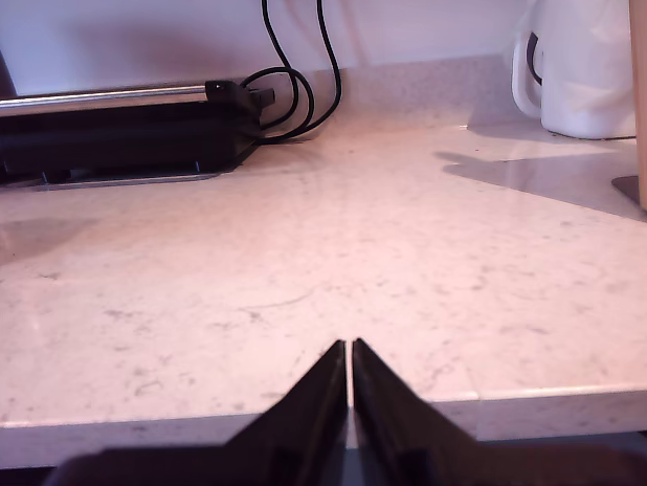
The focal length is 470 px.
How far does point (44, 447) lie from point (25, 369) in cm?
4.8

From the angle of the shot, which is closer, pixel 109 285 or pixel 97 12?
pixel 109 285

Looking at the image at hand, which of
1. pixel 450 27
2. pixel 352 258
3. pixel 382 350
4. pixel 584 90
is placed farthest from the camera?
pixel 450 27

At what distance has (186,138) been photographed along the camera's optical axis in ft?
1.713

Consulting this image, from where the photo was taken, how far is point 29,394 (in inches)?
6.92

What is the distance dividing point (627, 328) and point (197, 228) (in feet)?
0.900

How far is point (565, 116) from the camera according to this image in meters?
0.551

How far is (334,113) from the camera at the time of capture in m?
0.743

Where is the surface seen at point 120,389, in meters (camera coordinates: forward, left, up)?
(0.172, 0.073, -0.053)

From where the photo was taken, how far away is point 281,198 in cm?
40.5

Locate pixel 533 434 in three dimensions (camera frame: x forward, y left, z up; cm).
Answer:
(14.5, -6.5, -6.0)

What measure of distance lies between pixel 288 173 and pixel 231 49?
331mm

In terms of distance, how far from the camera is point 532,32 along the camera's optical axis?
0.668 metres

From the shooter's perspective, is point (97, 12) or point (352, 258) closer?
point (352, 258)

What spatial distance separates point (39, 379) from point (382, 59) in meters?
0.661

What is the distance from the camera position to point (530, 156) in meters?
0.440

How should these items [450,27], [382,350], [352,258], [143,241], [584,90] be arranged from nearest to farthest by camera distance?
[382,350], [352,258], [143,241], [584,90], [450,27]

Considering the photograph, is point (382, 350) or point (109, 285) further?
point (109, 285)

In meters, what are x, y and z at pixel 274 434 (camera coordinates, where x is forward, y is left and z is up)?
(0.082, 0.008, -0.033)

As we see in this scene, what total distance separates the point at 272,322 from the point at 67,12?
2.458 ft

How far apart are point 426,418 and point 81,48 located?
840 millimetres

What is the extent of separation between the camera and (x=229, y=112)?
51.3 cm

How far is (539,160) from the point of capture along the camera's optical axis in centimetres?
41.7
